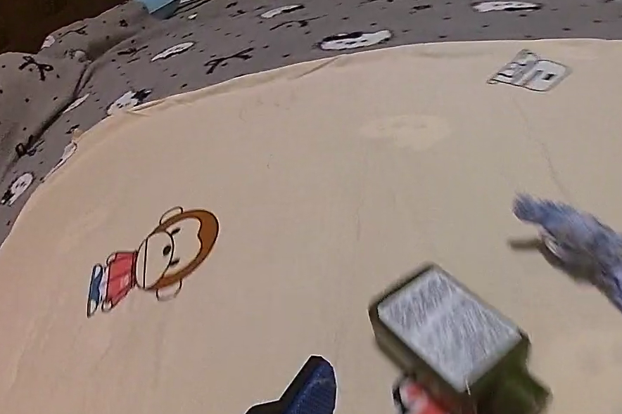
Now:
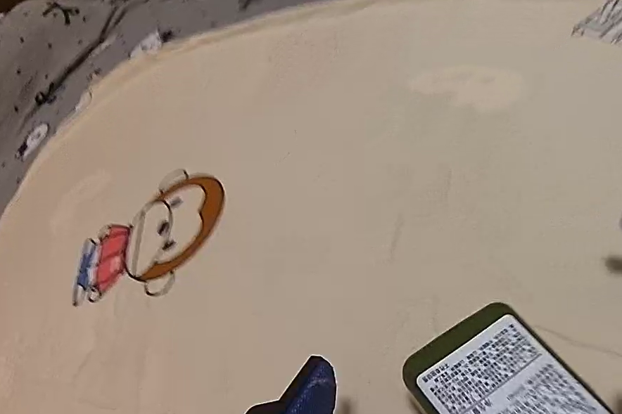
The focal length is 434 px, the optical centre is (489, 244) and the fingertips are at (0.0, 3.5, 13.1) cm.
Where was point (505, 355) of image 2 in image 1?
[435, 292]
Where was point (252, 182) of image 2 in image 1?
[239, 212]
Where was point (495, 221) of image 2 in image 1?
[429, 223]
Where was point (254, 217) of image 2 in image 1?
[244, 236]
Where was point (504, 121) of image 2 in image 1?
[433, 155]
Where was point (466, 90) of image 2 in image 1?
[405, 134]
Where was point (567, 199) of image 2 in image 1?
[480, 204]
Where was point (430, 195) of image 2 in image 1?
[380, 210]
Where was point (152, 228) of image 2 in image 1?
[156, 251]
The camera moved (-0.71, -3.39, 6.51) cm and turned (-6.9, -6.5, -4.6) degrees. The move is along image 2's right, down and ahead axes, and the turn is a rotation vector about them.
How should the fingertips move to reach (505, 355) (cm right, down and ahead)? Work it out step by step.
In image 1: (435, 292)
Lens distortion: small
Without the rotation = (435, 292) rotated by (6.9, 6.5, 4.6) degrees = (483, 237)
Disparity in y = 237 - 355 = -118 px
Pixels from centre = 237 - 244 = -7 px
Depth = (focal length * move down - pixels from centre * move ahead) / disparity = (434 * (-3.39) - (-7) * 6.51) / (-118) = (-1471.26 - (-45.57)) / (-118) = -1425.69 / (-118) = 12.1 cm
Right of the camera = (x - centre x) * depth / focal length = (505 - 489) * 12.1 / 434 = 0.4 cm
Down from the camera = (y - centre y) * depth / focal length = (355 - 244) * 12.1 / 434 = 3.1 cm
Offset = (right, down, depth) - fingertips = (0.4, 3.1, 12.1) - (0.0, 3.5, 13.1) = (0.4, -0.4, -1.0) cm
Between the fingers? yes
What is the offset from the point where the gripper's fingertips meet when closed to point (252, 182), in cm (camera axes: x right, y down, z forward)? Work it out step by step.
In image 1: (239, 212)
Lens distortion: too large to triangulate
Depth: about 21.1 cm
Right of the camera: about -12.9 cm
Down from the camera: about -3.4 cm
Offset = (right, down, depth) - fingertips = (-12.9, -3.4, 21.1) - (0.0, 3.5, 13.1) = (-12.9, -6.9, 8.0) cm
Between the fingers? no
